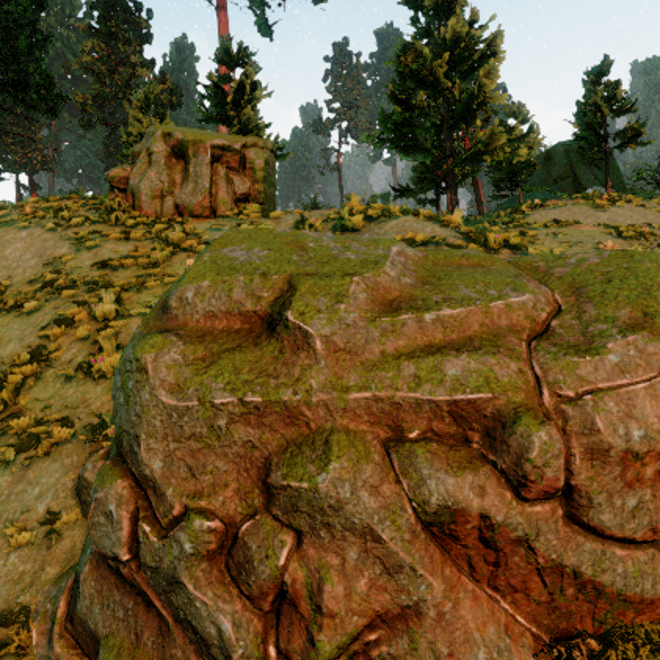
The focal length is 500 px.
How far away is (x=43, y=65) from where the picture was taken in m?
33.9

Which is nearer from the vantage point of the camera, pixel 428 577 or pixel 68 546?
pixel 428 577

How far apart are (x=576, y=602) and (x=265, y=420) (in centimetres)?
235

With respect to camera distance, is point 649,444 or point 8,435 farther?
point 8,435

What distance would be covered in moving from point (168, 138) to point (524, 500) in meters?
13.1

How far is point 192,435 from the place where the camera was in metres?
3.43

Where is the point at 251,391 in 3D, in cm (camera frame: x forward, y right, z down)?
(341, -53, 39)

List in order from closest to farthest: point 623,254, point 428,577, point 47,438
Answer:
point 428,577, point 623,254, point 47,438

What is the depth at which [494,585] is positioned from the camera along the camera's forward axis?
3448mm

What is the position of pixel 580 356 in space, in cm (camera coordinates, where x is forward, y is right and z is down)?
(343, 168, 16)

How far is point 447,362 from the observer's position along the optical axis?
3448mm

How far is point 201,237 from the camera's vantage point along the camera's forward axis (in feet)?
36.0

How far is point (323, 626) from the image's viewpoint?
320 cm

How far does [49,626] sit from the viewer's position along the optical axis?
433 cm

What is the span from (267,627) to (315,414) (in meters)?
1.32

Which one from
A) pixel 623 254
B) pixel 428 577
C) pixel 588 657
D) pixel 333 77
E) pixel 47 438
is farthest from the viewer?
pixel 333 77

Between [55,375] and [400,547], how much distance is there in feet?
20.9

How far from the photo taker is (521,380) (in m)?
3.40

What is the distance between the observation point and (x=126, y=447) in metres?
3.62

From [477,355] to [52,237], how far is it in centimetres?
1066

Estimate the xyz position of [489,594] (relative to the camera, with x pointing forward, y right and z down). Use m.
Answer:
(3.46, 1.02, 1.67)

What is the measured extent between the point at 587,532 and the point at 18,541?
18.3 ft

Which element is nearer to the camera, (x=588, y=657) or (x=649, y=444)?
(x=649, y=444)
